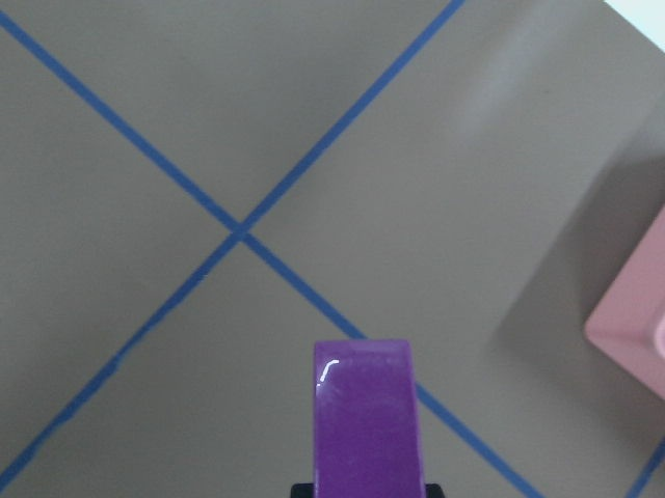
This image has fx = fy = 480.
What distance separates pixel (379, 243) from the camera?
409 millimetres
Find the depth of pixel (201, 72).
415 millimetres
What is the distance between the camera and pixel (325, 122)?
418 millimetres
